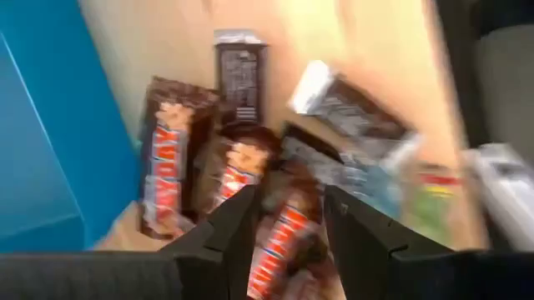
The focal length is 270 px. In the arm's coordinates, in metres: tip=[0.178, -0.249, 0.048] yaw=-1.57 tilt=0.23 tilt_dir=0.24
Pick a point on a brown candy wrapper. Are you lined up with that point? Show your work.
Brown candy wrapper: at (180, 102)
Spot straight below the gripper: (290, 172)
Offset right in the picture ≈ -0.063 m
Offset up in the picture ≈ 0.041 m
Picture right, in the arm's axes = (cos(yaw), sin(yaw)) = (cos(-1.57), sin(-1.57)) = (0.001, -1.000)
Picture up, in the arm's axes = (-sin(yaw), cos(yaw)) = (1.000, 0.001)
Move = offset right · picture right + offset up · picture up = -0.063 · (0.001, -1.000) + 0.041 · (1.000, 0.001) = (0.041, 0.063) m
Target = tip + move = (0.178, -0.249) + (0.041, 0.063) = (0.219, -0.186) m
Distance to move = √(0.041² + 0.063²) = 0.075 m
Lined up (within 0.02 m)? 0.075 ≥ 0.02, so no
